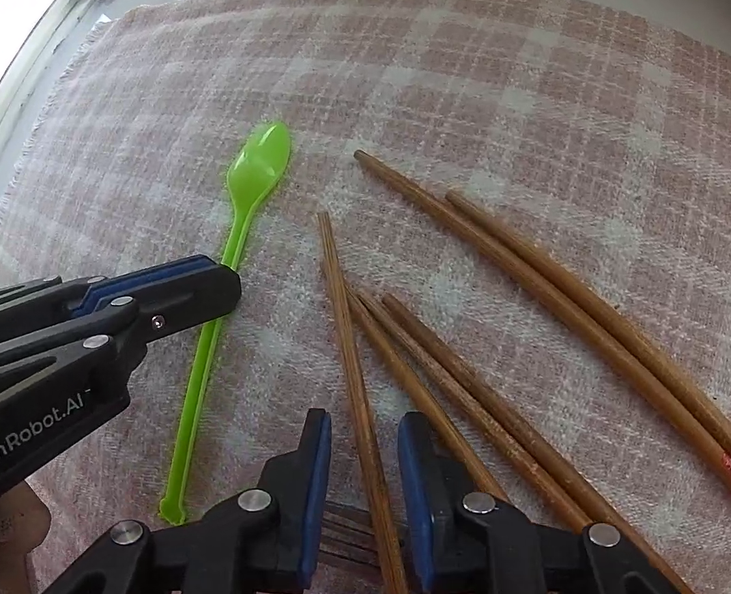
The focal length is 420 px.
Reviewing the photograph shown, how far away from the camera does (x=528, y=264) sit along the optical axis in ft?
0.40

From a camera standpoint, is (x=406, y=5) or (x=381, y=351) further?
(x=406, y=5)

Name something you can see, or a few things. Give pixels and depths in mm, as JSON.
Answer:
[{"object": "fork", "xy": [348, 533], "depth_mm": 123}]

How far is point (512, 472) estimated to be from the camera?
0.371 ft

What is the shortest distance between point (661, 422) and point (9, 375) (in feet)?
0.58

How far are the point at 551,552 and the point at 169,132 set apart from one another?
0.760 feet

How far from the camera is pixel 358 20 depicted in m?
0.17

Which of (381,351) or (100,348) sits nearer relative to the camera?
(100,348)

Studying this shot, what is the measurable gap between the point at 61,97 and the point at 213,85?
0.700ft

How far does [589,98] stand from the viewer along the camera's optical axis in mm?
125

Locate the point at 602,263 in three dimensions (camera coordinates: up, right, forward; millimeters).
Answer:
(11, 74, 116)

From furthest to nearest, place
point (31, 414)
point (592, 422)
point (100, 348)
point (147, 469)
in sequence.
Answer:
point (147, 469) > point (592, 422) > point (100, 348) > point (31, 414)

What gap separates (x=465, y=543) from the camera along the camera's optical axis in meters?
0.07

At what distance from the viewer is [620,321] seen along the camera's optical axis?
4.18 inches

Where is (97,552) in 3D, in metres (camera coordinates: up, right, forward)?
(-0.046, -0.049, 0.055)

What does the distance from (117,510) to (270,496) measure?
0.14 m

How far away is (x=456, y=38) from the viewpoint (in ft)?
0.48

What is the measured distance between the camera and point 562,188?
0.407 feet
